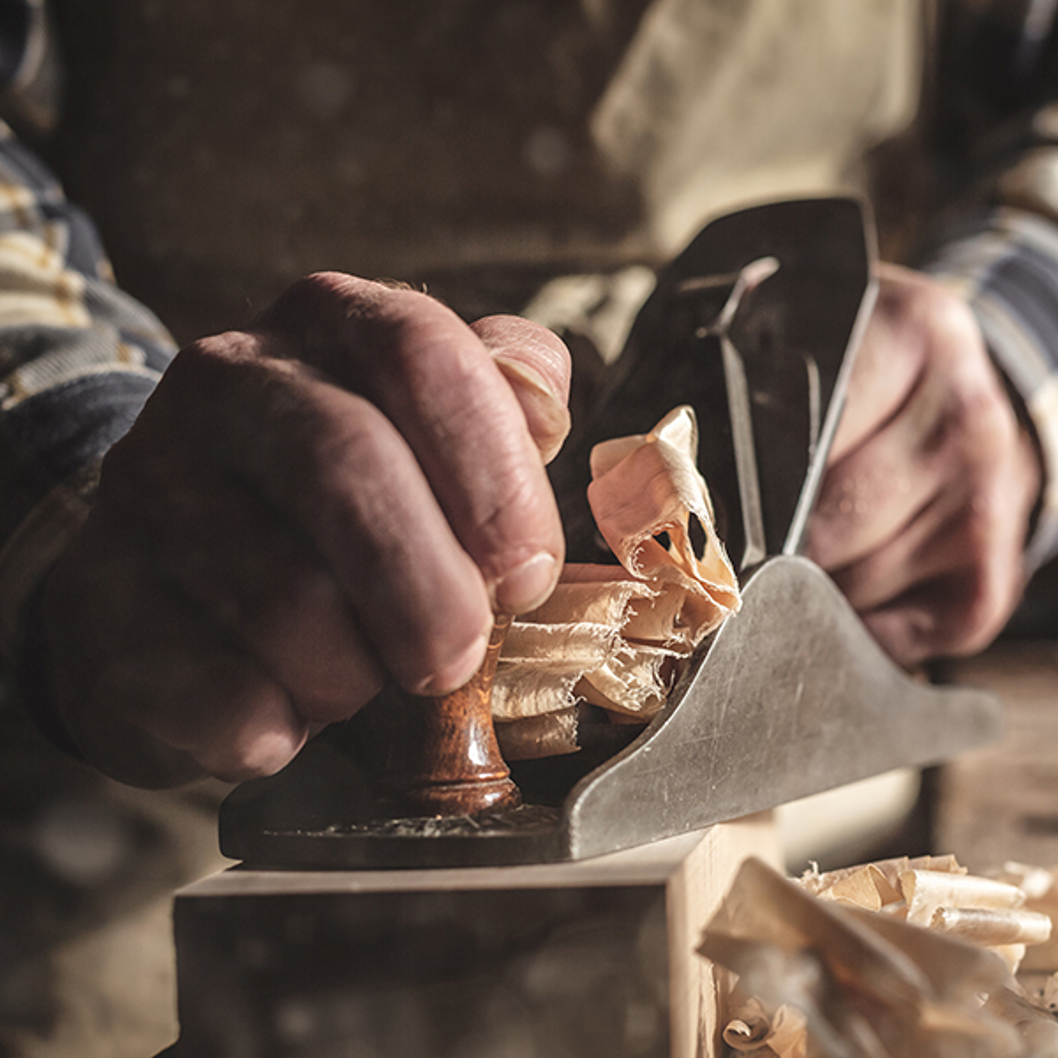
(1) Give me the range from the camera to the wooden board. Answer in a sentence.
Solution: From the lens, the wooden board is about 0.245 m away.
